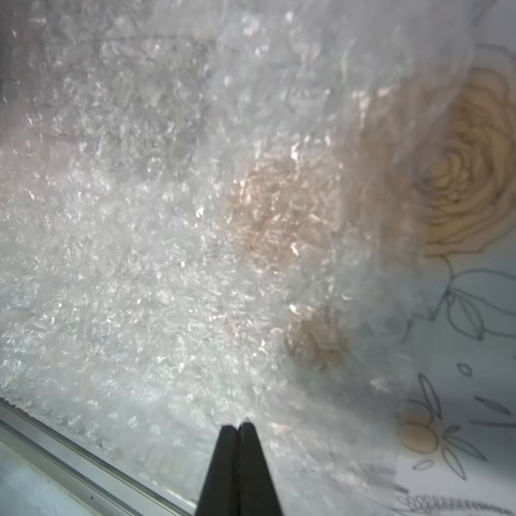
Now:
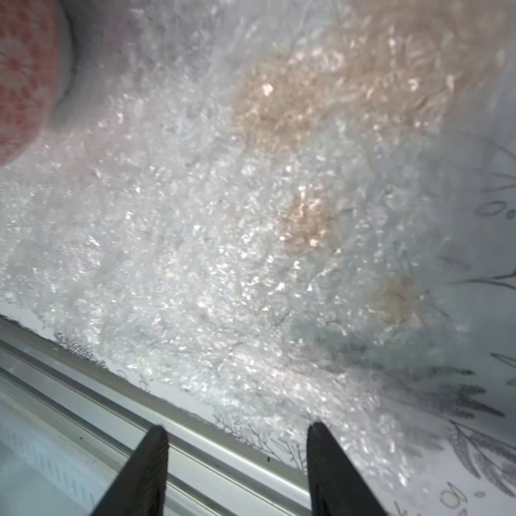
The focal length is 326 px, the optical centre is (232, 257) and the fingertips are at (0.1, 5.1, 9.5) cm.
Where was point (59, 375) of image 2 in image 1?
[66, 440]
